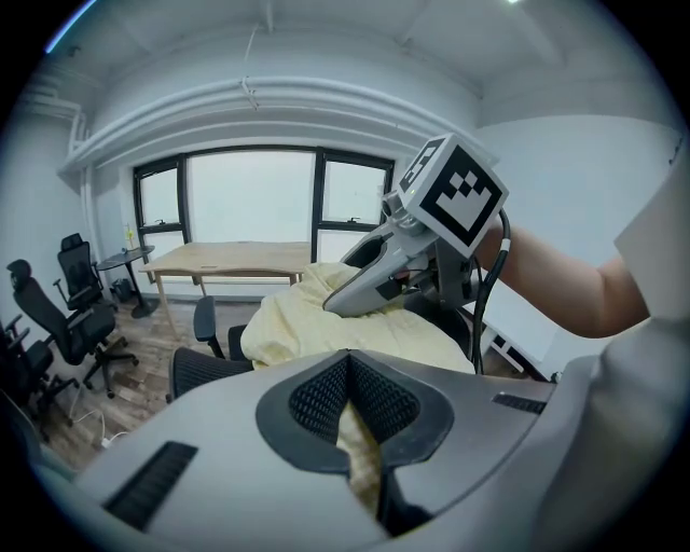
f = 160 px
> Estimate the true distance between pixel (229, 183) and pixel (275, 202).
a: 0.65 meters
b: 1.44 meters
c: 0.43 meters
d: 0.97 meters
a
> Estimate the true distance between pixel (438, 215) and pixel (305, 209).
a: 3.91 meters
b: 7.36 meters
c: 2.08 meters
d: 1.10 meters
c
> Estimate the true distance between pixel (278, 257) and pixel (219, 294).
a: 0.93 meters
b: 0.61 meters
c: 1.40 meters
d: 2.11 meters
c
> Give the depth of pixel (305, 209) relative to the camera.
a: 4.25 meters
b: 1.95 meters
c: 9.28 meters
b
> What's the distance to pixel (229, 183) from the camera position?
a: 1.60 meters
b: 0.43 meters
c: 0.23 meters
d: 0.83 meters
a
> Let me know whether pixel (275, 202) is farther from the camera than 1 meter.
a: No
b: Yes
b
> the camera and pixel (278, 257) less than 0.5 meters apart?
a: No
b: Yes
a
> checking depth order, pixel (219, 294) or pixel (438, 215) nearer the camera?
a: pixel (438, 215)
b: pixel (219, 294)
a
